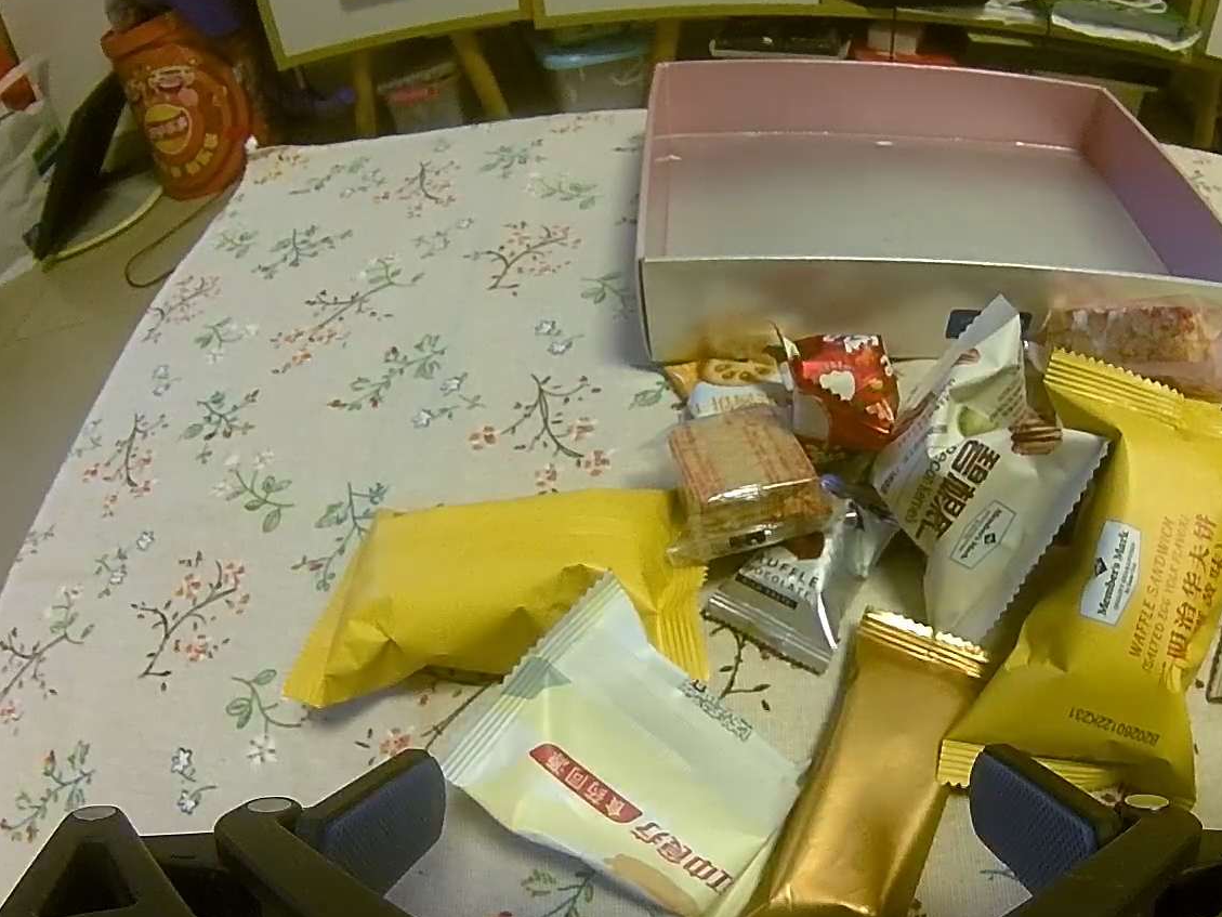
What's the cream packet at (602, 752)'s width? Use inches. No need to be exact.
2
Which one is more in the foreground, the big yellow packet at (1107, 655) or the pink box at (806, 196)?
big yellow packet
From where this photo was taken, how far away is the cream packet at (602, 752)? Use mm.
186
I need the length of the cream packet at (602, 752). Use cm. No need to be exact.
7
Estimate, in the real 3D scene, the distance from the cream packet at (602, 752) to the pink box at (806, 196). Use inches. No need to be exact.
12
